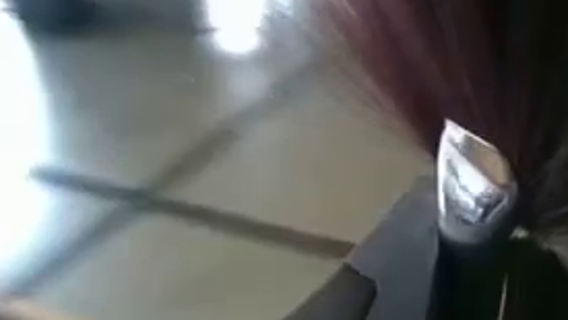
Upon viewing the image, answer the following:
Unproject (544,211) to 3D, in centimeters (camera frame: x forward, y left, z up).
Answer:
(8.3, -3.3, -0.7)

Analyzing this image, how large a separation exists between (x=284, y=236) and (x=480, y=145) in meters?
1.89

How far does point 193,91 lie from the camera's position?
9.438 ft

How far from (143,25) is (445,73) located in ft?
12.15

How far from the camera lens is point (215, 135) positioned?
2530 mm

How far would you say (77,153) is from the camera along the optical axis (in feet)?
8.16

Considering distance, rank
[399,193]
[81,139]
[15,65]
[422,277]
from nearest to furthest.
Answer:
[422,277], [399,193], [81,139], [15,65]

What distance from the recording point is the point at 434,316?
0.218 ft

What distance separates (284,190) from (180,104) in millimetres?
803

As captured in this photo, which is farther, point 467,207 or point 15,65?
point 15,65

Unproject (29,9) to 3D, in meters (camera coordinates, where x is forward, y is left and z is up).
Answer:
(3.546, 1.218, 0.750)

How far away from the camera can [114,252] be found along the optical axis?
6.465ft

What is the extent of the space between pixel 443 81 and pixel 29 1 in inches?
146.63

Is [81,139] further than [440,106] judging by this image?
Yes

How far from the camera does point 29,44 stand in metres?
3.47

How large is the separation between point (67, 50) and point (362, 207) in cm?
193.0

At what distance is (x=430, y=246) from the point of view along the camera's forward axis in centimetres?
7.7

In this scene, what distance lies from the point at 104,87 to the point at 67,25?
2.334ft

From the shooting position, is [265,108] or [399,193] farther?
[265,108]

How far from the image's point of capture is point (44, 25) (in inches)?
139.80

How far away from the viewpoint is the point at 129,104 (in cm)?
281.7

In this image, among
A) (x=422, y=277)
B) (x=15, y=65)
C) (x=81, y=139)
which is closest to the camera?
(x=422, y=277)

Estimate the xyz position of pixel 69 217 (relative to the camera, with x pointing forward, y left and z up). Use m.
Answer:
(2.146, 0.606, -0.162)
